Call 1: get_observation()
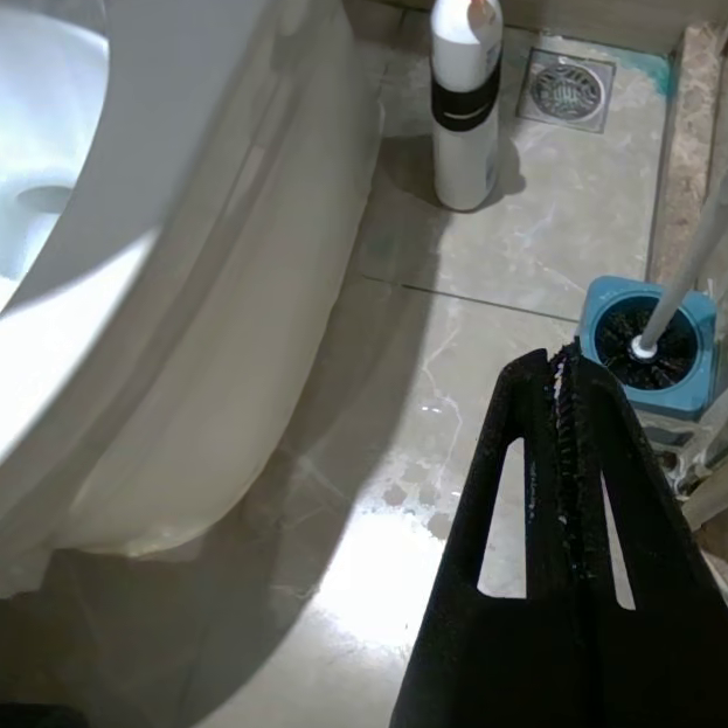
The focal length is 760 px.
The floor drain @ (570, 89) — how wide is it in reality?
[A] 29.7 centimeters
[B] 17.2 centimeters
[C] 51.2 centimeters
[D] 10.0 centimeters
[D] 10.0 centimeters
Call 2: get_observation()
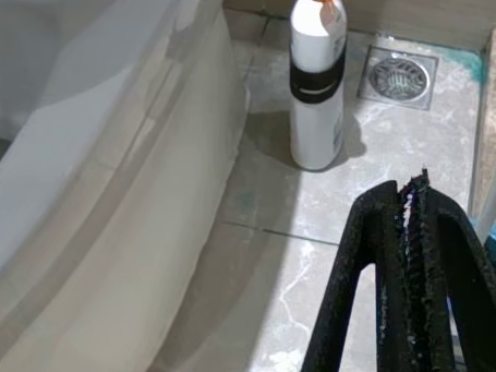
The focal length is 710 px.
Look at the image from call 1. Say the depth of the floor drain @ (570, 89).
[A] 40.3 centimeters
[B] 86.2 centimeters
[B] 86.2 centimeters
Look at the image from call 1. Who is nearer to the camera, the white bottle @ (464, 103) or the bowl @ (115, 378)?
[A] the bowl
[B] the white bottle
[A] the bowl
